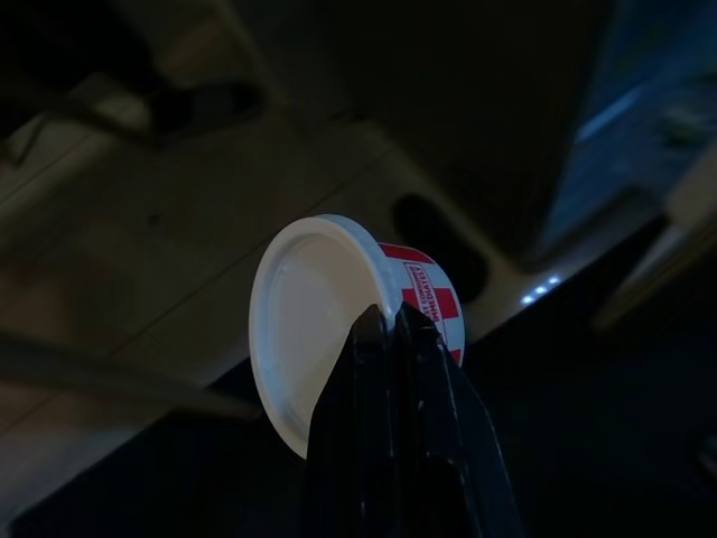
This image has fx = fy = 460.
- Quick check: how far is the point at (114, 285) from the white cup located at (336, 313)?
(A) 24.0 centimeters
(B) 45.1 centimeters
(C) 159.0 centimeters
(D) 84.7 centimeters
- (D) 84.7 centimeters
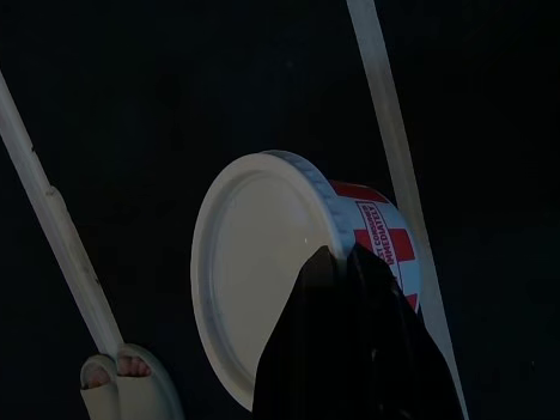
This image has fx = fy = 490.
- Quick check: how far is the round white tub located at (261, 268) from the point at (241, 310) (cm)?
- 1.8 centimeters
